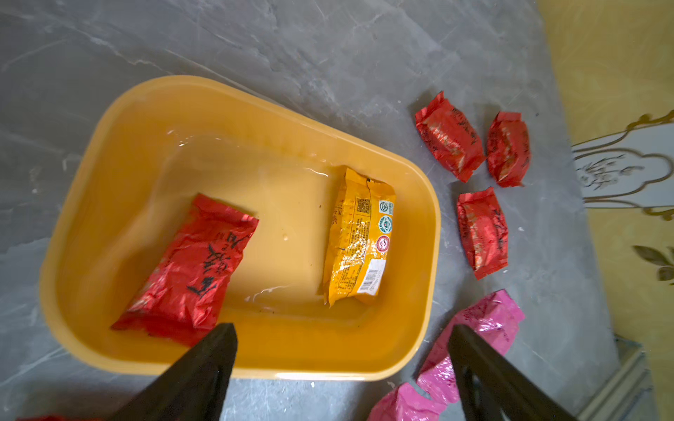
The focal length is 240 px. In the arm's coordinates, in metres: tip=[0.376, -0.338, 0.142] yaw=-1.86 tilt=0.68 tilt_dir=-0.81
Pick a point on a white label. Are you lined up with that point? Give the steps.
White label: pixel (368, 288)
Where the gripper would land if it went straight down: (285, 279)
Offset right in the image ≈ 0.075 m
Offset up in the image ≈ -0.011 m
Image right, in the arm's axes = (cos(yaw), sin(yaw)) = (cos(-1.86), sin(-1.86)) = (-0.285, -0.958)
Image up, in the arm's axes = (-sin(yaw), cos(yaw)) = (0.958, -0.285)
Move = offset right × image right + offset up × image up = 0.075 × (-0.285, -0.958) + (-0.011) × (0.958, -0.285) = (-0.032, -0.069) m
Goal = tip + move = (0.376, -0.338) + (-0.032, -0.069) = (0.344, -0.407) m
Distance to move = √((-0.032)² + (-0.069)²) = 0.076 m
Lined up (within 0.02 m)? 0.076 ≥ 0.02, so no
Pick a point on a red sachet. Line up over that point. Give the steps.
Red sachet: pixel (174, 309)
Where the gripper would land if it went straight down: (285, 279)
Offset right in the image ≈ -0.076 m
Offset up in the image ≈ -0.006 m
Image right, in the arm's axes = (cos(yaw), sin(yaw)) = (cos(-1.86), sin(-1.86)) = (-0.285, -0.958)
Image up, in the arm's axes = (-sin(yaw), cos(yaw)) = (0.958, -0.285)
Move = offset right × image right + offset up × image up = -0.076 × (-0.285, -0.958) + (-0.006) × (0.958, -0.285) = (0.016, 0.075) m
Goal = tip + move = (0.376, -0.338) + (0.016, 0.075) = (0.392, -0.263) m
Distance to move = √(0.016² + 0.075²) = 0.077 m
Lined up already (within 0.02 m)? 0.077 ≥ 0.02, so no
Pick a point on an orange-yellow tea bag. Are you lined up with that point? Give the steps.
Orange-yellow tea bag: pixel (361, 228)
Where the gripper would land if it went straight down: (285, 279)
Offset right in the image ≈ 0.058 m
Offset up in the image ≈ 0.042 m
Image right, in the arm's axes = (cos(yaw), sin(yaw)) = (cos(-1.86), sin(-1.86)) = (-0.285, -0.958)
Image up, in the arm's axes = (-sin(yaw), cos(yaw)) = (0.958, -0.285)
Move = offset right × image right + offset up × image up = 0.058 × (-0.285, -0.958) + 0.042 × (0.958, -0.285) = (0.024, -0.068) m
Goal = tip + move = (0.376, -0.338) + (0.024, -0.068) = (0.400, -0.406) m
Distance to move = √(0.024² + (-0.068)²) = 0.072 m
Lined up (within 0.02 m)? 0.072 ≥ 0.02, so no
